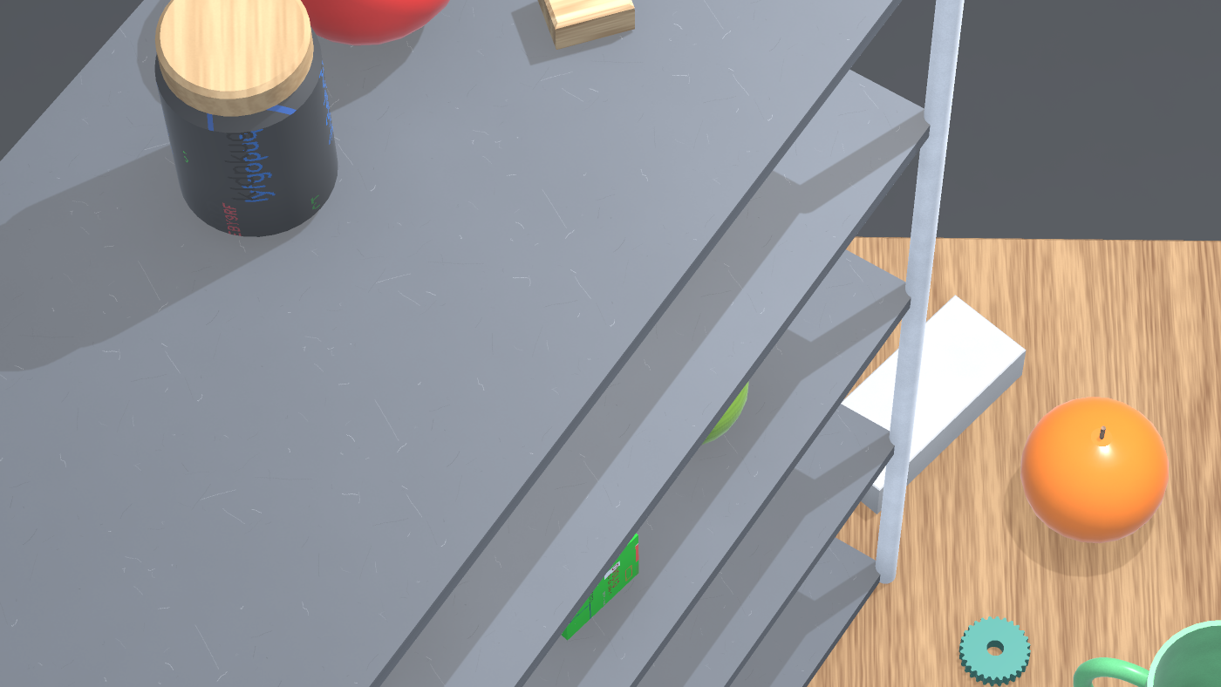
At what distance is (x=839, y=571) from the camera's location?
1907mm

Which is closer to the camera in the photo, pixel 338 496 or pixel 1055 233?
pixel 338 496

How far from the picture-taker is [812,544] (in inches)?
69.00

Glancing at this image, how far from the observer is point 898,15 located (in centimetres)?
303.8

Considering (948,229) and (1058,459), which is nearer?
(1058,459)

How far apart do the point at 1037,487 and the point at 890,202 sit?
1074 mm

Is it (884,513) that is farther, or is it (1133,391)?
(1133,391)

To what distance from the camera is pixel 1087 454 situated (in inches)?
73.61

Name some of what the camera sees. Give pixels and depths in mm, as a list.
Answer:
- gear (989, 663): 1879 mm

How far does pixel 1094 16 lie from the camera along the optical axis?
303.4cm

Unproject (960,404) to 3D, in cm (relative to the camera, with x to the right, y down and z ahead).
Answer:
(19.2, 3.3, 193.5)

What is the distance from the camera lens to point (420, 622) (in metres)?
1.25

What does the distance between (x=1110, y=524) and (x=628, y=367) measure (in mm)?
490

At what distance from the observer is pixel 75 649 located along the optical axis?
1249 mm

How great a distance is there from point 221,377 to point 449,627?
167 millimetres

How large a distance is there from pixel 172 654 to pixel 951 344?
793 mm

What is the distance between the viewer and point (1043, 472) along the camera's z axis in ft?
6.17

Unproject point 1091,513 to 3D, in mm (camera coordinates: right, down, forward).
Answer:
(255, 90, 1872)
